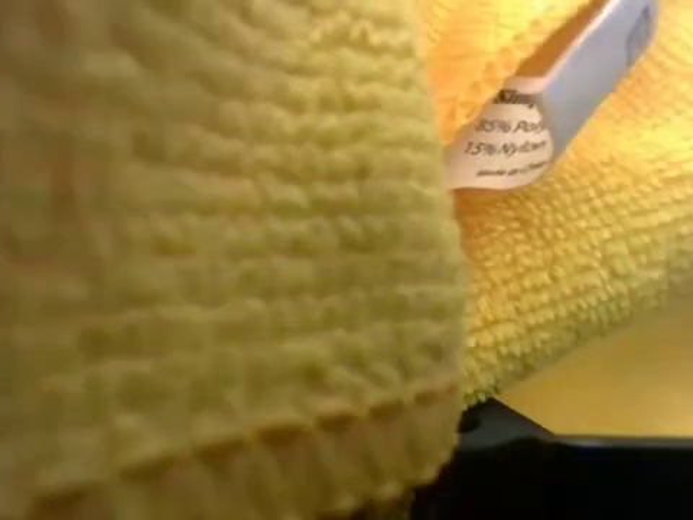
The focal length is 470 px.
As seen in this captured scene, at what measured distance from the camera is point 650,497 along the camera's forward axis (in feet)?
0.121

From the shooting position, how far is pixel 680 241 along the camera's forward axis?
0.102 meters

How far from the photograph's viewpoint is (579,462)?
37 millimetres

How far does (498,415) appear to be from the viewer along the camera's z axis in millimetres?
65

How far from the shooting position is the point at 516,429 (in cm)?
5.9

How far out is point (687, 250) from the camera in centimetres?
10.2
